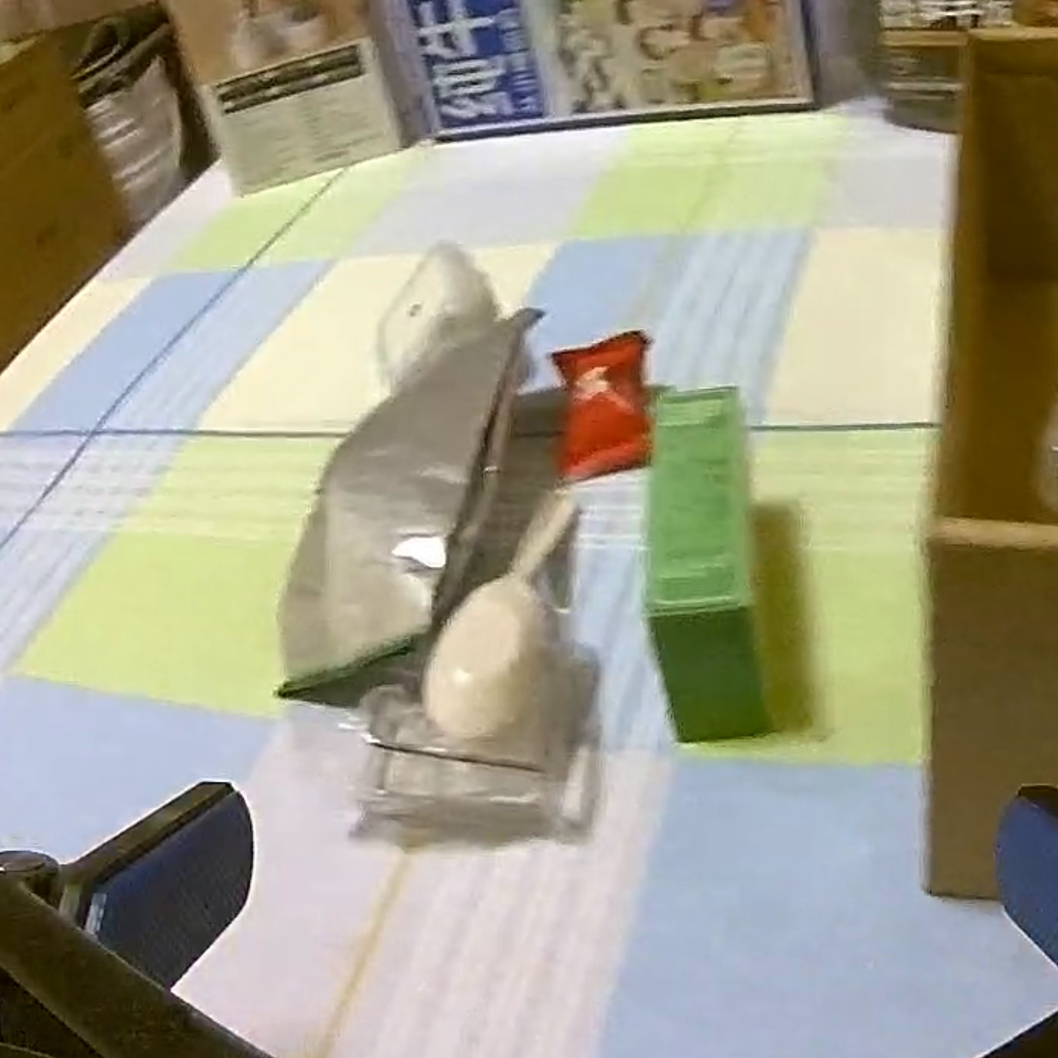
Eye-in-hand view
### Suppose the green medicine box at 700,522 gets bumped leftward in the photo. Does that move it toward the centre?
yes

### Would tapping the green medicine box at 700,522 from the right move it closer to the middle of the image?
yes

